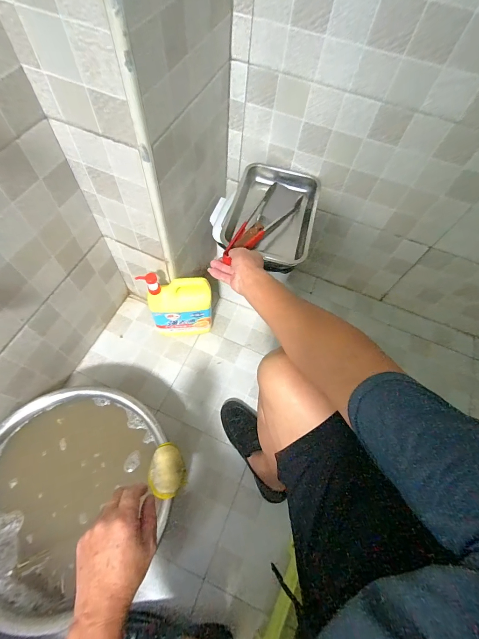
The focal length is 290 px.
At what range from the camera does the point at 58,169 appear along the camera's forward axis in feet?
1.974

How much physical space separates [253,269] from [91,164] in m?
0.395

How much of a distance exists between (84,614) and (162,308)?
0.616m

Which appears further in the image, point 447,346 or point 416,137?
point 447,346

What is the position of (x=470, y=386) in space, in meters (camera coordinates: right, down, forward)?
(0.861, 0.252, 1.113)

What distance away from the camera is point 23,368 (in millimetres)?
737

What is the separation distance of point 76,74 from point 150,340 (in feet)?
2.368

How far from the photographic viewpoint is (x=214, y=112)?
2.375 ft

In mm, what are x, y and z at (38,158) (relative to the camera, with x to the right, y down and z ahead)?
(-385, -308, 554)

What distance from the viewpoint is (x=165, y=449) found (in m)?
0.693

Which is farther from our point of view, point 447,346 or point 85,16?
point 447,346

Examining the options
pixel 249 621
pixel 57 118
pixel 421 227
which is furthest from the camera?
pixel 421 227

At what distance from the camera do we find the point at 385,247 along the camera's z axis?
996 millimetres

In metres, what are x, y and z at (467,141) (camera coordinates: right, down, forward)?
(0.499, -0.390, 0.657)

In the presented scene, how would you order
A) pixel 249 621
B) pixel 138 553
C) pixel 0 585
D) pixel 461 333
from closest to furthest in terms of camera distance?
pixel 138 553, pixel 0 585, pixel 249 621, pixel 461 333

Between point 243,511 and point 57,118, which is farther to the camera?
point 243,511

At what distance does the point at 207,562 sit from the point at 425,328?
109.6cm

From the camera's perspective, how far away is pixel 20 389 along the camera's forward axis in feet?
2.497

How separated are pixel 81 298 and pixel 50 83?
518 mm

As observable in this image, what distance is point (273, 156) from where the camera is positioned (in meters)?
0.817

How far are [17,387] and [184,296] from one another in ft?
1.612

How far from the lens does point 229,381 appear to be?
0.951 m

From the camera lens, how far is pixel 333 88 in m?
0.648
